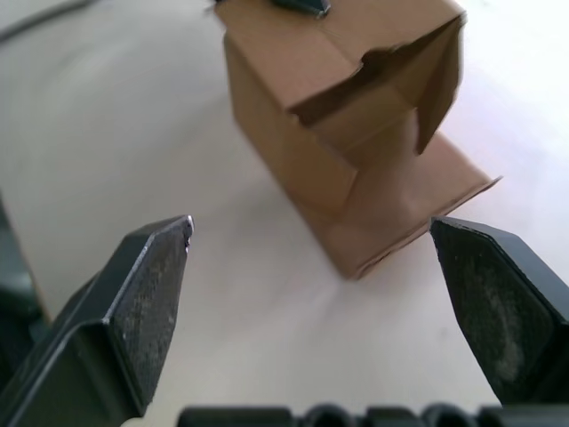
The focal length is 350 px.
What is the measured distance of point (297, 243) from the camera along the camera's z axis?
0.186 meters

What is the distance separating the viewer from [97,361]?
5.8cm

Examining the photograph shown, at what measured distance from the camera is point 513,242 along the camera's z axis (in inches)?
2.86

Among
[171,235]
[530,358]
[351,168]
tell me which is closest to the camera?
[530,358]

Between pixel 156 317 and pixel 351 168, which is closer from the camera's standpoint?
pixel 156 317

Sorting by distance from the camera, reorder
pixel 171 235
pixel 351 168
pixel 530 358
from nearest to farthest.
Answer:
pixel 530 358, pixel 171 235, pixel 351 168

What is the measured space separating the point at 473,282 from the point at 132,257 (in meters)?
0.075

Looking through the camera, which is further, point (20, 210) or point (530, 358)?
point (20, 210)

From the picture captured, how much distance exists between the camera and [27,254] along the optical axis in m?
0.193

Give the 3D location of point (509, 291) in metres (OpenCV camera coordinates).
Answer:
(0.044, 0.016, 0.067)

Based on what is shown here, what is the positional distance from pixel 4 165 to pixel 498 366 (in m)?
0.278

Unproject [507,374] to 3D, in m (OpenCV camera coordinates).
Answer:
(0.044, 0.032, 0.067)

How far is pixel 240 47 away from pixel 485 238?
0.147 metres

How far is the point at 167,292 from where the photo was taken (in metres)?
0.080

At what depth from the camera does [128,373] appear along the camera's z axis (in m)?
0.062

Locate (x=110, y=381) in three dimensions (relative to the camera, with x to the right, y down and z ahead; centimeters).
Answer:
(-3.1, 3.0, 6.0)

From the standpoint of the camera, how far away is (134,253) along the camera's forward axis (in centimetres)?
7.0

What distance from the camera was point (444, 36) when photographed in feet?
0.546

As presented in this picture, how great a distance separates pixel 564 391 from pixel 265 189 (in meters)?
0.158

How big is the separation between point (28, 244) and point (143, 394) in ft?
0.581

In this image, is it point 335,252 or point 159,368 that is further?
point 335,252

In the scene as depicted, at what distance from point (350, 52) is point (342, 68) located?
0.011m

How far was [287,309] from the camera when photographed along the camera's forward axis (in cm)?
17.2
